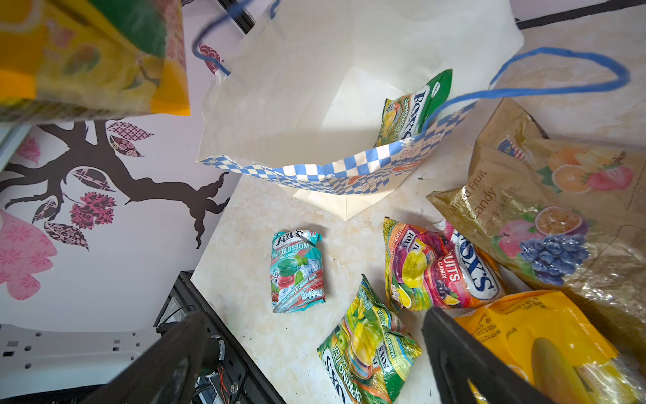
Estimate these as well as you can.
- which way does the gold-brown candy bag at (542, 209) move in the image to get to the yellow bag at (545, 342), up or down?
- down
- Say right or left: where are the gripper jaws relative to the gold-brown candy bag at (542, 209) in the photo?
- left
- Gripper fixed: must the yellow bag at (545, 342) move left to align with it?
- yes
